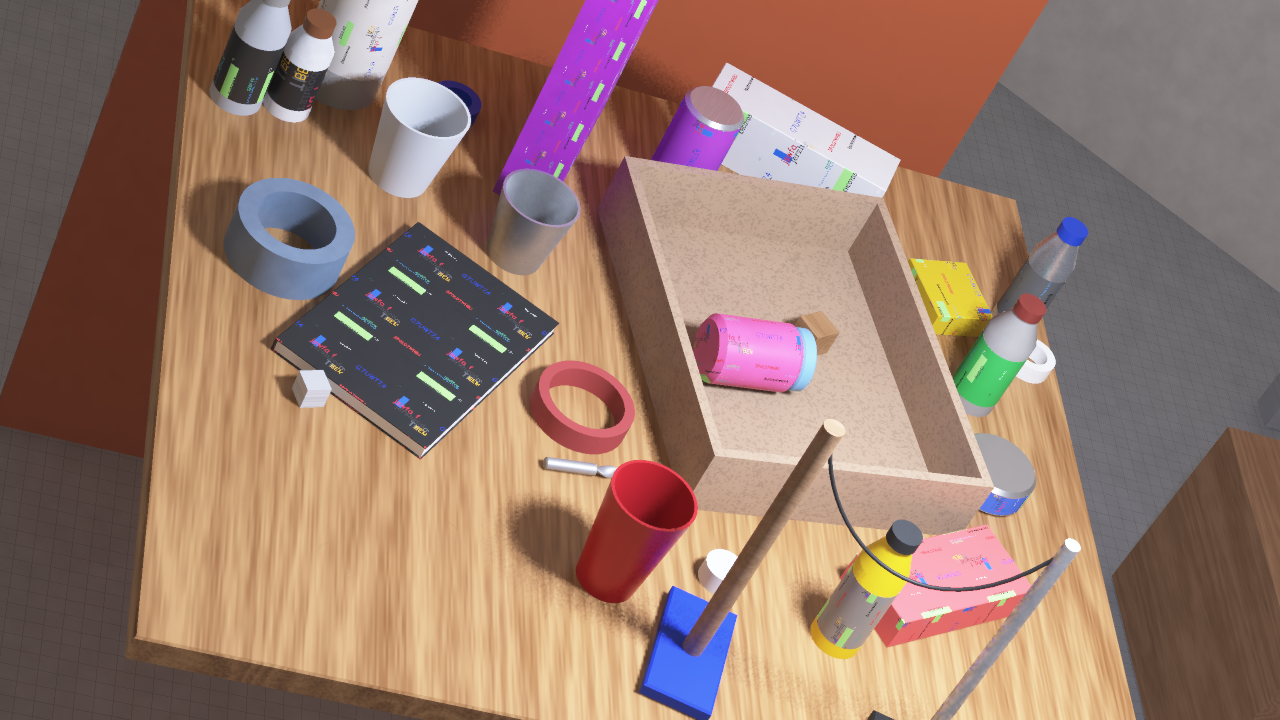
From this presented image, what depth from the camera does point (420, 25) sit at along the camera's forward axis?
3.211m

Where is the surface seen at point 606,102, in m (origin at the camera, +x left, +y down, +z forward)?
(0.035, -0.271, 2.949)

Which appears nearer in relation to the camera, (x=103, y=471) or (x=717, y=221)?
(x=717, y=221)

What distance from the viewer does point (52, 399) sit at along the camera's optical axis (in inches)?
141.67

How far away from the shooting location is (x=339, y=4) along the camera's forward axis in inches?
107.43

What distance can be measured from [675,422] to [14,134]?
1718mm

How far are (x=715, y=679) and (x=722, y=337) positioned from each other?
0.390 meters

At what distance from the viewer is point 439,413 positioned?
8.304 feet

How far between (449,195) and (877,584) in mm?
619

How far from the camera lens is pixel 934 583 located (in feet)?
8.529

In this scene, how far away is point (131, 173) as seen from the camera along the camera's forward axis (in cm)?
334.1

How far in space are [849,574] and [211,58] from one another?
83.5 centimetres

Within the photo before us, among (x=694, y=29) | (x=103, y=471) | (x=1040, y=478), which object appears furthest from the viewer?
(x=103, y=471)

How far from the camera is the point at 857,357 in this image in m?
2.847

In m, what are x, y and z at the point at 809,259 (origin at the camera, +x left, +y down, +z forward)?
(-0.177, -0.105, 2.930)

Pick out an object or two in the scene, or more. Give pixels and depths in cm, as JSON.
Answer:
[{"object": "box", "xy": [952, 568], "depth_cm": 262.4}, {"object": "book", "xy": [416, 338], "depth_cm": 258.8}]

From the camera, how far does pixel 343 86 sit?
278.2 centimetres

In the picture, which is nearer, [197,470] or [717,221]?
[197,470]
